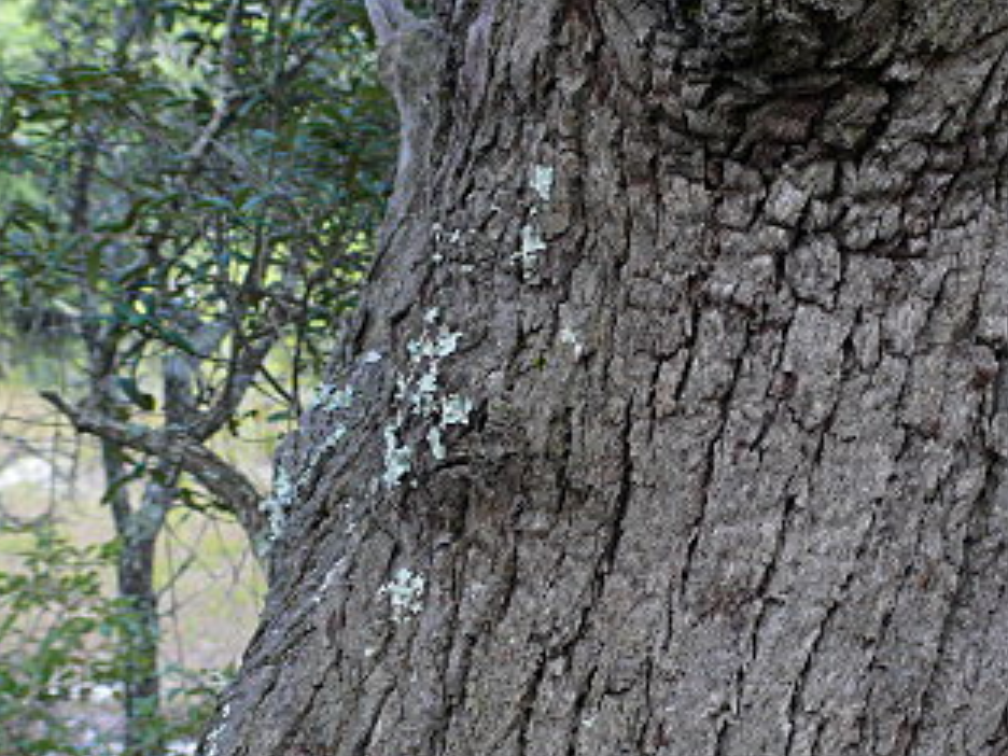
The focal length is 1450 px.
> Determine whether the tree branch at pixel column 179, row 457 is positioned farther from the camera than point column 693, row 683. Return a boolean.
True
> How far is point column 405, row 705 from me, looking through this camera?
1102 mm
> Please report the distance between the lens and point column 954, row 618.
1082 mm
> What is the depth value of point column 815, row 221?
1060 mm
